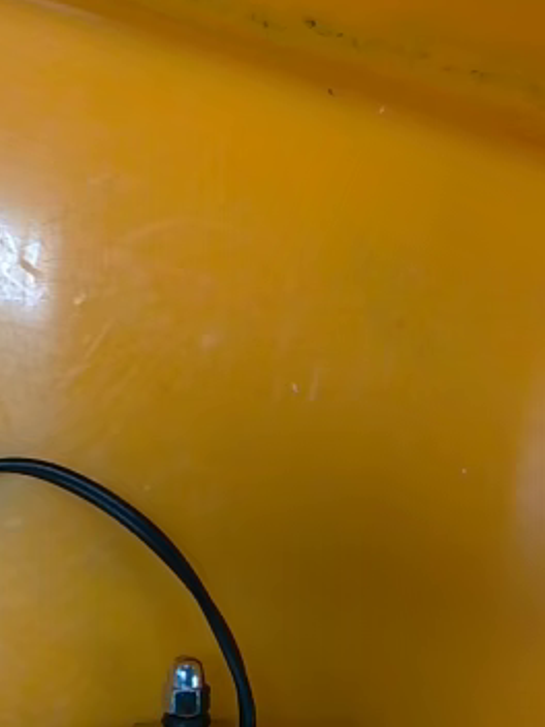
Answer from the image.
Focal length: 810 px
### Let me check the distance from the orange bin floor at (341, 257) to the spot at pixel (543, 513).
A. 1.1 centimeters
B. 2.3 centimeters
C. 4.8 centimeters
C. 4.8 centimeters

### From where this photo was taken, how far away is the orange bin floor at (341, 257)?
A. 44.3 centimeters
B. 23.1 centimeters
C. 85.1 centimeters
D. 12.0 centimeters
D. 12.0 centimeters

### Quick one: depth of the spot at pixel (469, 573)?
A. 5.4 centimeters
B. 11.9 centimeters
B. 11.9 centimeters

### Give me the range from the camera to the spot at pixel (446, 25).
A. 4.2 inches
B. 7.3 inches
A. 4.2 inches

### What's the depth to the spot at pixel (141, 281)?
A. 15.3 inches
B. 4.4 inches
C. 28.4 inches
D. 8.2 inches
B. 4.4 inches

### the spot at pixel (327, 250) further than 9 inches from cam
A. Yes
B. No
B. No

